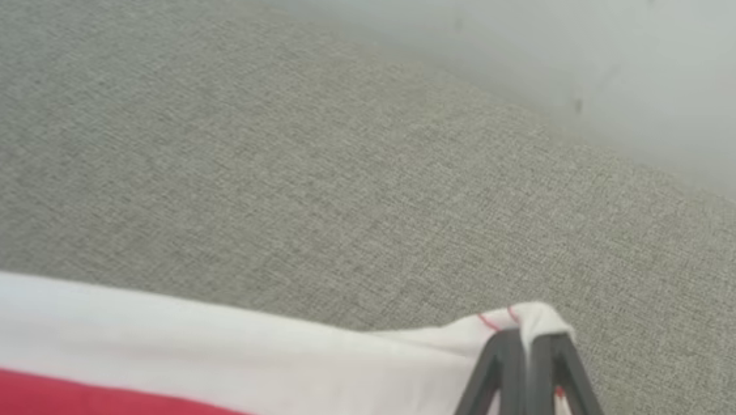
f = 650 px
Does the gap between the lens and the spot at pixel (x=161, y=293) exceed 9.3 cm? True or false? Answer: True.
